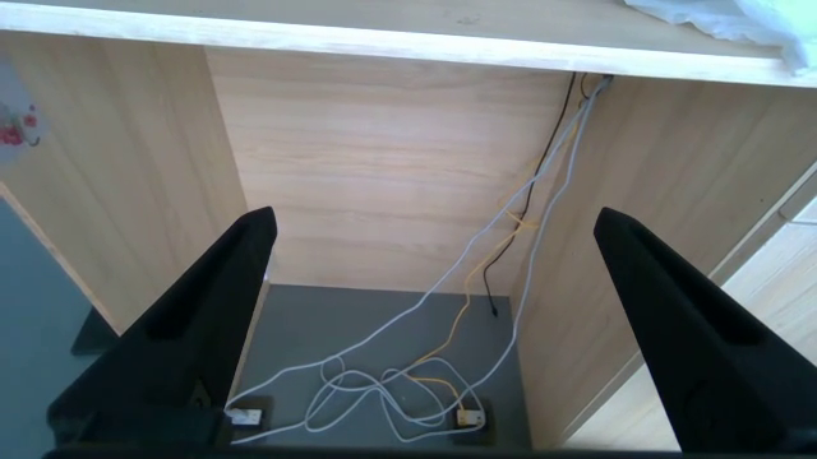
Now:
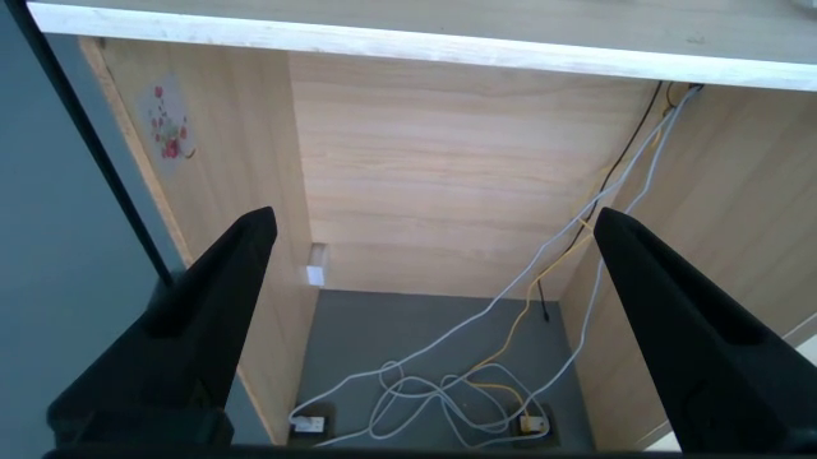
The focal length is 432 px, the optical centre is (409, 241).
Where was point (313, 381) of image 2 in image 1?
[251, 374]
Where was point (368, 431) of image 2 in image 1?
[303, 424]
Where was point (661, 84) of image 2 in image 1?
[575, 76]
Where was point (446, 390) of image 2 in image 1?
[385, 384]
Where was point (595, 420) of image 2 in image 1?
[531, 414]
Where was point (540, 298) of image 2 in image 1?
[487, 293]
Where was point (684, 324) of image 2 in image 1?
on the gripper
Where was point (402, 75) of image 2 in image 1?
[319, 69]
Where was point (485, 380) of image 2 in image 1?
[426, 374]
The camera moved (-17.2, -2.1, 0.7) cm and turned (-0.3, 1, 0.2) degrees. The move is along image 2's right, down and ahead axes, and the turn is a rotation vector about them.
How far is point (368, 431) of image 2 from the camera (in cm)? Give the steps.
In image 1: (303, 424)
Lens distortion: small
Corrected for the turn = (303, 424) rotated by (0.3, -1, -0.2) degrees = (296, 423)
Shift in x = 296 - 368 = -72 px
Pixels from centre = 296 - 409 = -113 px
Depth = (focal length * move right - pixels from centre * move ahead) / shift = (432 * (-17.2) - (-113) * 0.7) / (-72) = (-7430.4 - (-79.1)) / (-72) = -7351.3 / (-72) = 102.1 cm
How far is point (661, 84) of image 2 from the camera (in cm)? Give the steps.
In image 1: (575, 76)
Lens distortion: small
Corrected for the turn = (575, 76) rotated by (0.3, -1, -0.2) degrees = (566, 74)
Shift in x = 566 - 661 = -95 px
Pixels from centre = 566 - 409 = 157 px
Depth = (focal length * move right - pixels from centre * move ahead) / shift = (432 * (-17.2) - 157 * 0.7) / (-95) = (-7430.4 - 109.9) / (-95) = -7540.3 / (-95) = 79.4 cm
